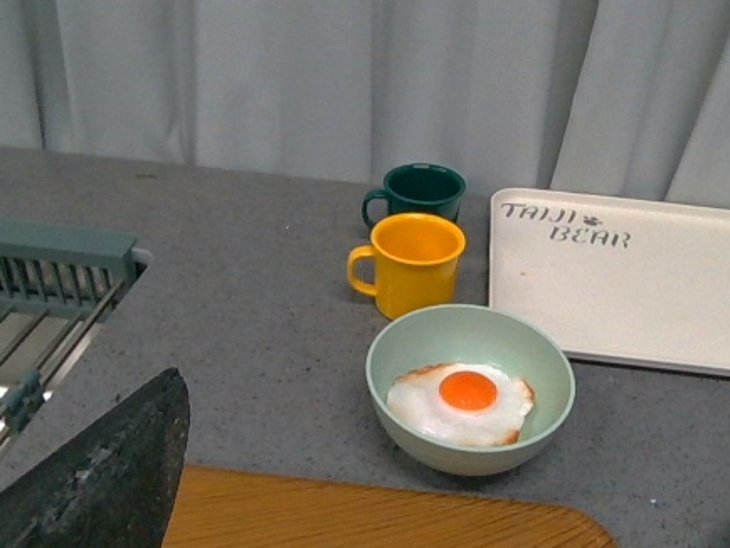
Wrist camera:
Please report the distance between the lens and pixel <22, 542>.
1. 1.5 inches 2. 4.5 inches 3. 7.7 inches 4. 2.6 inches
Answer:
4.
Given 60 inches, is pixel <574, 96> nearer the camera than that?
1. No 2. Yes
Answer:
2.
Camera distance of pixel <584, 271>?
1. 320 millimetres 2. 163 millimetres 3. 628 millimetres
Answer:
3.
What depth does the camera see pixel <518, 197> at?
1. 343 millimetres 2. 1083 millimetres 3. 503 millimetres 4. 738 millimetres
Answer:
4.
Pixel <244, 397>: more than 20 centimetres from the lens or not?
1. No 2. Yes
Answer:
2.
